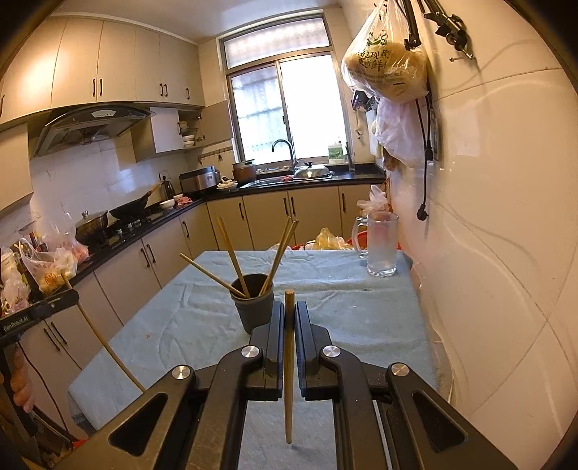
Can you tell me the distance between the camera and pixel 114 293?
0.924 m

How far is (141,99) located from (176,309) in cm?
160.0

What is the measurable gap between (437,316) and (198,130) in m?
2.509

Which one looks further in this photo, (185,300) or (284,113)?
(284,113)

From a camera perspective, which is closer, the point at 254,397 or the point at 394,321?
the point at 254,397

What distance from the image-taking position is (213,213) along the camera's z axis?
1807mm

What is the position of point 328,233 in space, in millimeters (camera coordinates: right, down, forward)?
(196, -72, 990)

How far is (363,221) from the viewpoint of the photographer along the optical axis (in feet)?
1.748

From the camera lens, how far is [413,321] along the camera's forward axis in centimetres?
36.9

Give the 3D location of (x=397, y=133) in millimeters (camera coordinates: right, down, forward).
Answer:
(364, -375, 581)

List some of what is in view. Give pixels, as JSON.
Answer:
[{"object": "glass mug", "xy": [381, 246]}]

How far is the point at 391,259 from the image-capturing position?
1.676 feet

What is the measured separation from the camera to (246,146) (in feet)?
7.032

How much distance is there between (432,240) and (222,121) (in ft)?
7.092

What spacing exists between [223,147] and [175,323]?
2.047 metres

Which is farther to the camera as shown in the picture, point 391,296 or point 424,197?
point 424,197

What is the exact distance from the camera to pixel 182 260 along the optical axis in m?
1.507

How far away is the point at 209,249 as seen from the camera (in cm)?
184.0
